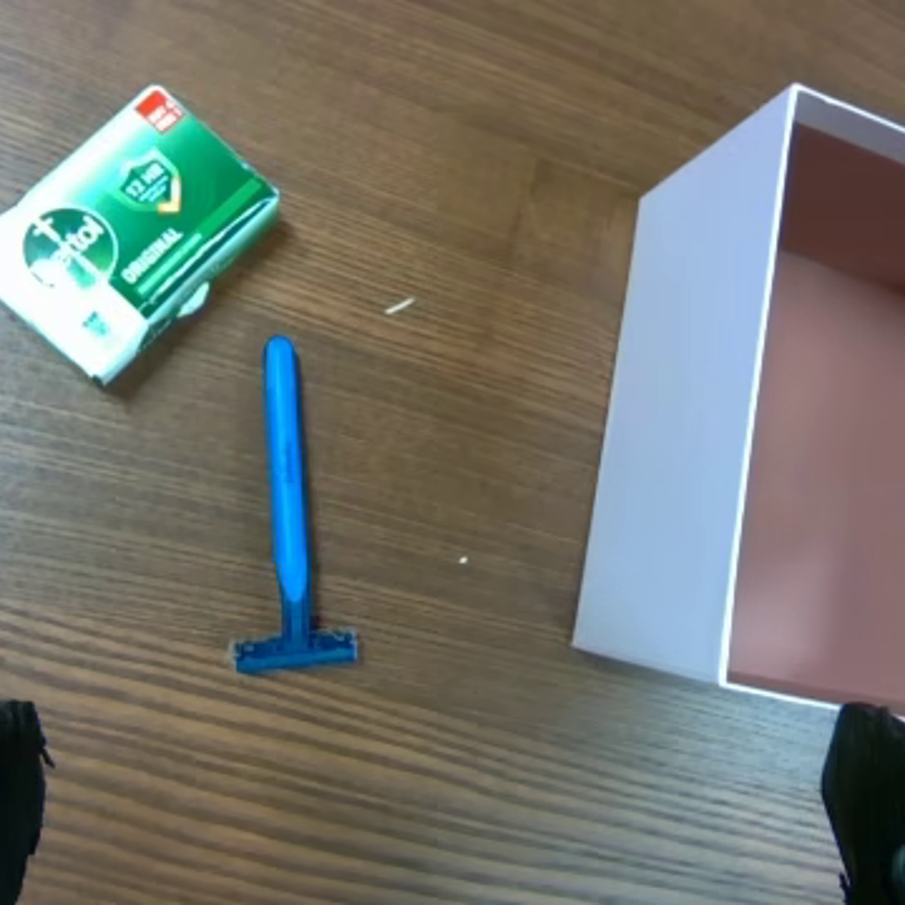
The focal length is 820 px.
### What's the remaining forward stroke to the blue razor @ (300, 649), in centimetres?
About 14.7 centimetres along the axis.

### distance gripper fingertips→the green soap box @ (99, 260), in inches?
Close to 8.3 inches.

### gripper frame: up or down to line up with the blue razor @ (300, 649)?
Shift down.

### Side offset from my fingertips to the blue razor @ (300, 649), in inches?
Something like 1.8 inches left.

